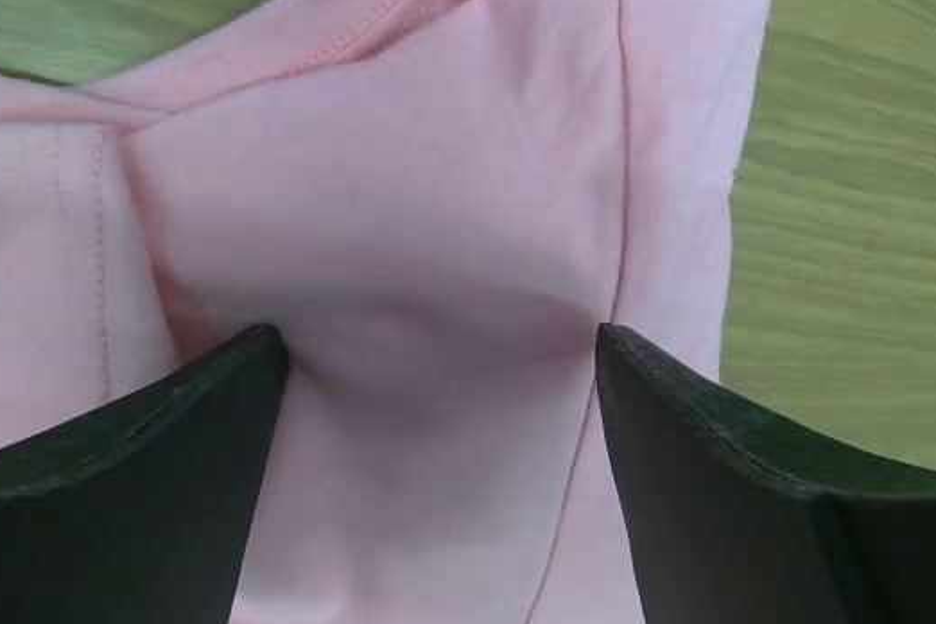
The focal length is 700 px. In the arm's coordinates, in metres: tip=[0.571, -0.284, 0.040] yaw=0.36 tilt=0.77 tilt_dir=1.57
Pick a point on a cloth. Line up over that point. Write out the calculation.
Cloth: pixel (454, 156)
Going straight down, the gripper lands at: (428, 327)
Error right in the picture: about 0.006 m
Error up in the picture: about 0.038 m
Picture right, in the arm's axes = (cos(yaw), sin(yaw)) = (cos(0.36), sin(0.36)) = (0.936, 0.352)
Picture up, in the arm's axes = (-sin(yaw), cos(yaw)) = (-0.352, 0.936)
Move = error right * picture right + error up * picture up = 0.006 * (0.936, 0.352) + 0.038 * (-0.352, 0.936) = (-0.008, 0.038) m
New position = tip + move = (0.571, -0.284) + (-0.008, 0.038) = (0.563, -0.246) m
Length of the move = sqrt((-0.008)^2 + 0.038^2) = 0.039 m
Already lined up (within 0.02 m)? 0.039 >= 0.02, so no
